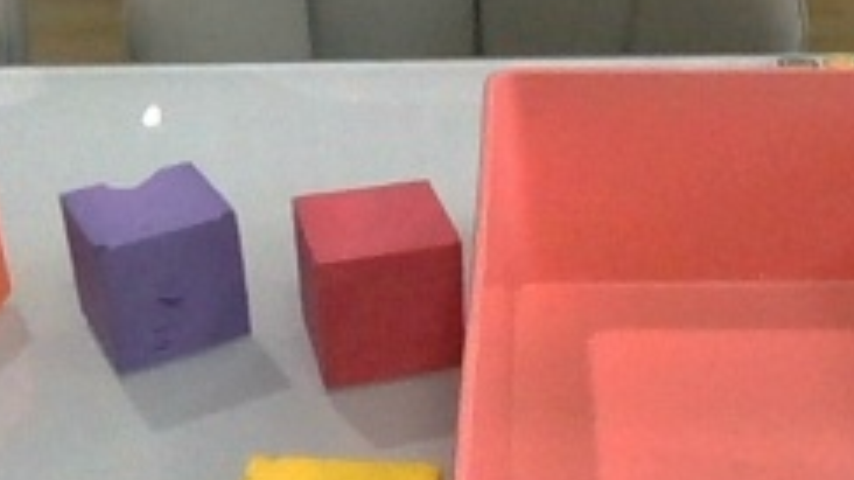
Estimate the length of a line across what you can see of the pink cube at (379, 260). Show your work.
Physical size ~ 7.9 cm
Edge pixels: (370, 190), (395, 377)
Size in the image = sqrt((395 - 370)**2 + (377 - 190)**2) = 189 px
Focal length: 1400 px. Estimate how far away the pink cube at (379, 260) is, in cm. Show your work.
Distance from the camera = focal length * physical size / size in the image = 1400 * 7.9 / 189 = 58.5 cm
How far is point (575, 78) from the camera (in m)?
0.595
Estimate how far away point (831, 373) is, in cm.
57.7
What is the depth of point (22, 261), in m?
0.672
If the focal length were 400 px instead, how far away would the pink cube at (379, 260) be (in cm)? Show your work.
Distance from the camera = focal length * physical size / size in the image = 400 * 7.9 / 189 = 16.7 cm
